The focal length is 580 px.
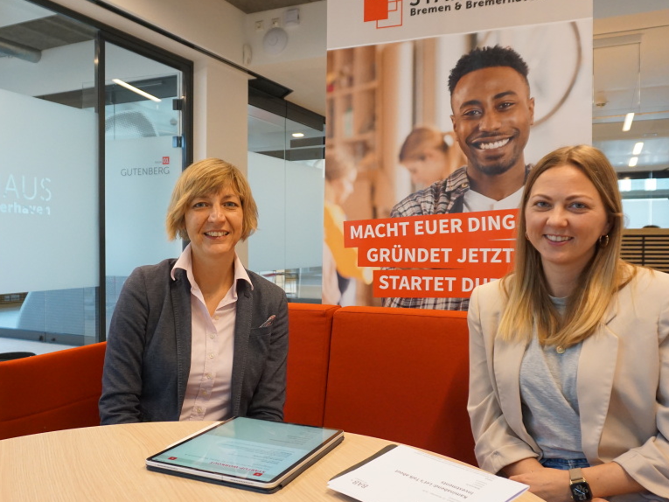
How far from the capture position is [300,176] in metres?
7.68

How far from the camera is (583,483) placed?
137 cm

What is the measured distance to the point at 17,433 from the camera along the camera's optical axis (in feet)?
5.14

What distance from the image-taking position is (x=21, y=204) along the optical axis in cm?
380

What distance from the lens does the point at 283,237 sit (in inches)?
286

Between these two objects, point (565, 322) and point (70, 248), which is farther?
point (70, 248)

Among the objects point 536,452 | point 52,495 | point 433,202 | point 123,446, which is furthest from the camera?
point 433,202

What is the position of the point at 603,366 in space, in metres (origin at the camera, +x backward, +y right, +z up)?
(-1.44, 0.64, -0.28)

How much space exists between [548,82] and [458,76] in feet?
1.48

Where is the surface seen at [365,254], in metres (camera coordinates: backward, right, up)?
(-3.32, 0.17, -0.02)

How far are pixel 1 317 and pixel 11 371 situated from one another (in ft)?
8.47

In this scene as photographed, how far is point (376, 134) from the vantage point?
335 cm

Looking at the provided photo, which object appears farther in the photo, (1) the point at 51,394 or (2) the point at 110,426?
(1) the point at 51,394

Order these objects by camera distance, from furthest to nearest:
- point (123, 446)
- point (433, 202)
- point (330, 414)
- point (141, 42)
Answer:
point (141, 42) > point (433, 202) > point (330, 414) > point (123, 446)

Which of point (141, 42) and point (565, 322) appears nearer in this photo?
point (565, 322)

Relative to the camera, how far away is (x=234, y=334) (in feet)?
5.61

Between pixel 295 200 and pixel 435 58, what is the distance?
4.43 metres

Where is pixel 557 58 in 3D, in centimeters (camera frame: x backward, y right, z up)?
(-306, 113, 98)

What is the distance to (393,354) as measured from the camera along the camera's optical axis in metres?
2.07

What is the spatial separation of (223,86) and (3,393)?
493cm

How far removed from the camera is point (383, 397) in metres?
2.08

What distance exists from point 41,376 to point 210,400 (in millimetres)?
497

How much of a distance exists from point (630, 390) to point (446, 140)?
6.56 feet
